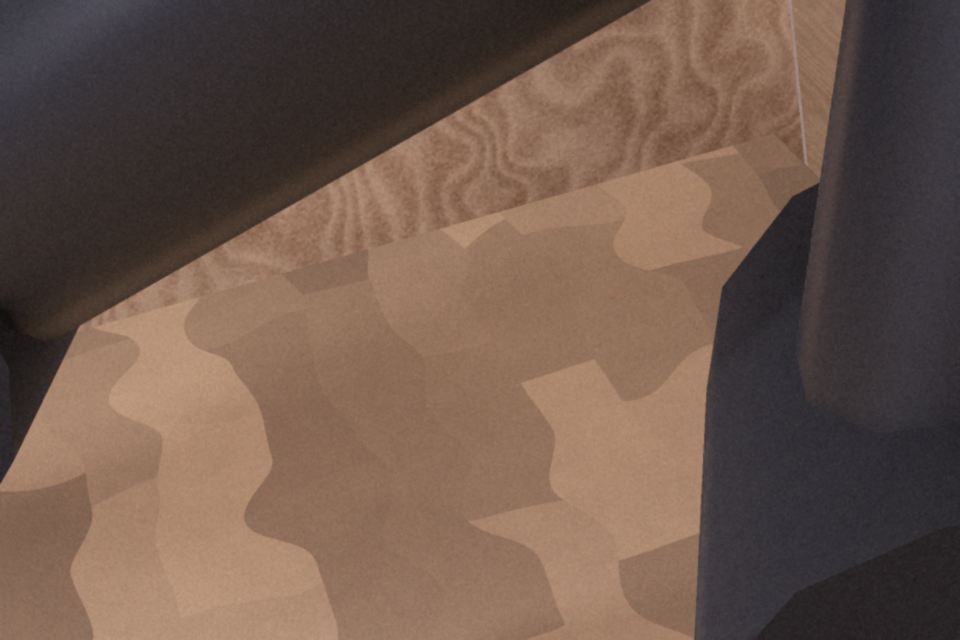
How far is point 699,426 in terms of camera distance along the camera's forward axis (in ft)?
2.467

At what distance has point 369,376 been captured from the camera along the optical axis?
0.813 metres

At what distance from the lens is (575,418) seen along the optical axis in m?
0.768

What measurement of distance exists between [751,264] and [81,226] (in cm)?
11.9

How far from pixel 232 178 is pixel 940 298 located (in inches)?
5.20

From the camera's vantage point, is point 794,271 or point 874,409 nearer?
point 874,409

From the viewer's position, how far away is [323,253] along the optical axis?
889 millimetres

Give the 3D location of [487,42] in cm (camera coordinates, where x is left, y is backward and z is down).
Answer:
(-0.1, -34.3, -4.3)

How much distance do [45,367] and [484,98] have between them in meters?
0.437

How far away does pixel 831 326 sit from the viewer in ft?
1.072

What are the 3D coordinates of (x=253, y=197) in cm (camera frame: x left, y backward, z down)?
(3.9, -38.8, -2.1)

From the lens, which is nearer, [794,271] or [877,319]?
[877,319]

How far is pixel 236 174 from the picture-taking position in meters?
0.380

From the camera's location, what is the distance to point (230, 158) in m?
0.375

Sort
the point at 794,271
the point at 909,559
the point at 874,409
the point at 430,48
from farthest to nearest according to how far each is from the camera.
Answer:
the point at 794,271 → the point at 430,48 → the point at 874,409 → the point at 909,559

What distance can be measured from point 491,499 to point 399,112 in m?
0.386

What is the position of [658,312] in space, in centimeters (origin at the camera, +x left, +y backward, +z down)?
(-6.5, -81.7, -0.3)

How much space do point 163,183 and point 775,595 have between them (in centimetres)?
13.5

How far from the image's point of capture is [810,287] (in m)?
0.340

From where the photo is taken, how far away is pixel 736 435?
0.358 meters

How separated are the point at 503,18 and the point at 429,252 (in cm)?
54.7

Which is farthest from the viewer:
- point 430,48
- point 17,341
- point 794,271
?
point 17,341
